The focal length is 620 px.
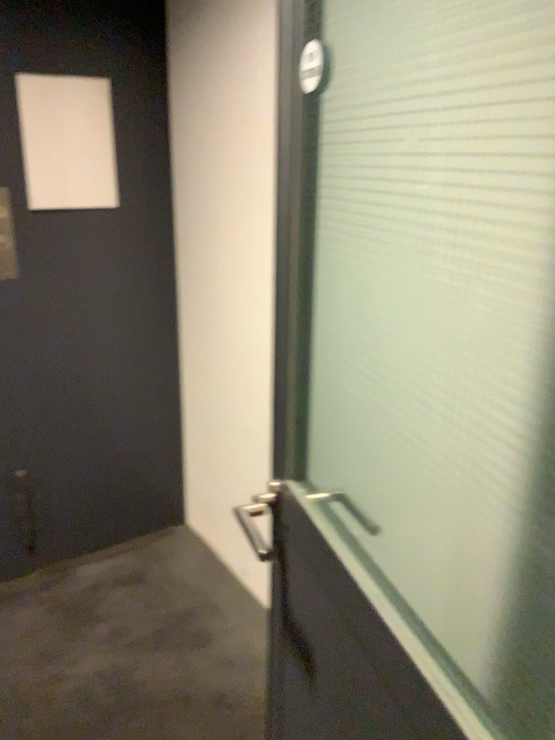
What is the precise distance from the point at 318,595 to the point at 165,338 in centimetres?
171

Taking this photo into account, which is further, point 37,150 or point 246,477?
point 246,477

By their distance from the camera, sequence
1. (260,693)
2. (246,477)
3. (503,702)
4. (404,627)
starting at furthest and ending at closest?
(246,477), (260,693), (404,627), (503,702)

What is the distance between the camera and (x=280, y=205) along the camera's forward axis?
0.93 metres

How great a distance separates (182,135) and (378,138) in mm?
1703

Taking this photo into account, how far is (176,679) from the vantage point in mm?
1957

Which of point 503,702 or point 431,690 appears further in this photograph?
point 431,690

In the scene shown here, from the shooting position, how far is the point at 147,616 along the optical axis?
2225mm

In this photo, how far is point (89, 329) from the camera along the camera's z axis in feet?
7.66

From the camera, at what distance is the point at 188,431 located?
2594 mm

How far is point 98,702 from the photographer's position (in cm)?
187

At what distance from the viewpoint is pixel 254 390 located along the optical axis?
2.16 m

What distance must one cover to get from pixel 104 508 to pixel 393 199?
221 centimetres

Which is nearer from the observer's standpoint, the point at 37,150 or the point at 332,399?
the point at 332,399

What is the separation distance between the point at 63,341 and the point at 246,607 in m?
1.17

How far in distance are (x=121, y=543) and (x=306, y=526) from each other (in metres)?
1.89

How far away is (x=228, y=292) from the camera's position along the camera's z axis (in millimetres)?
2133

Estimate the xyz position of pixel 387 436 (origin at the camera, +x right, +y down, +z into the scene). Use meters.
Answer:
(0.13, 0.09, 0.73)

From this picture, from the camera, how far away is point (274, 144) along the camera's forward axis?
964mm

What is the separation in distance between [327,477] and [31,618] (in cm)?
175

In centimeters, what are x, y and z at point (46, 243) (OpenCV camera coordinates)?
(-80, -41, 217)

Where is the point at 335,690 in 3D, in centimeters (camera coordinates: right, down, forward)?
(8, 47, 90)

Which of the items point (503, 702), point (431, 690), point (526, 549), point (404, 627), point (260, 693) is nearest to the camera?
point (526, 549)
